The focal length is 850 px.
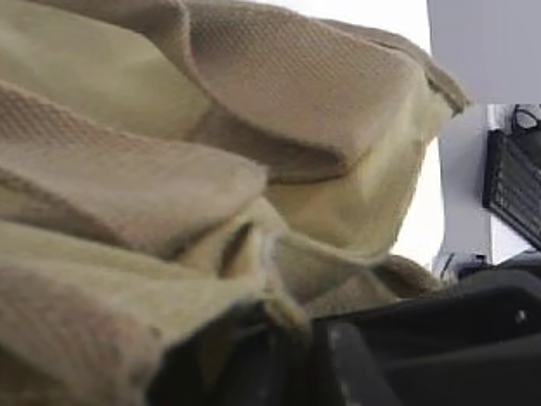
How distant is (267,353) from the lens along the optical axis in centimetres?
10.6

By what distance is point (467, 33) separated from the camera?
109.5 cm

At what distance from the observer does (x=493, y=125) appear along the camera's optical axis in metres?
1.63

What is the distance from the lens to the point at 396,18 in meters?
0.66

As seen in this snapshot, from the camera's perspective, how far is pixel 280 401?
0.321 feet

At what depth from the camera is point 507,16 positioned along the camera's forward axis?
105.9cm

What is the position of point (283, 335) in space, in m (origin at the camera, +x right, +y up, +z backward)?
(0.002, -0.017, -0.112)

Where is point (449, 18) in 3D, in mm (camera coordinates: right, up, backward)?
(232, 239, -1091)

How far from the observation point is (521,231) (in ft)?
5.63

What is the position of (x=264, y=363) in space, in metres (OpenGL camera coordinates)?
(-0.001, -0.019, -0.103)

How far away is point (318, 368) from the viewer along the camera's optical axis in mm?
104

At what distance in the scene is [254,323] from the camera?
11.2 cm
